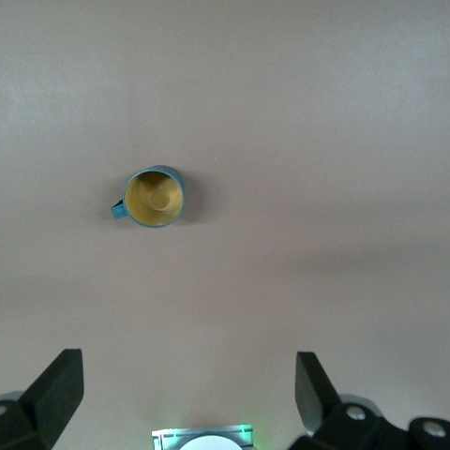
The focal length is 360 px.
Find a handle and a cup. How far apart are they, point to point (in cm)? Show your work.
Handle: pixel (117, 210), depth ≈ 51.4 cm
Cup: pixel (153, 199), depth ≈ 58.7 cm
Offset in the image plane ≈ 4.3 cm
Depth offset = 58.7 - 51.4 = 7.3 cm
Distance = √(offset in the image plane² + depth offset²) = √(4.3² + 7.3²) = 8.5 cm
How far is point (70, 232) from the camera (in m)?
0.596
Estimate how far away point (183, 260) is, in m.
0.617
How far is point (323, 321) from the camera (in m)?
0.658
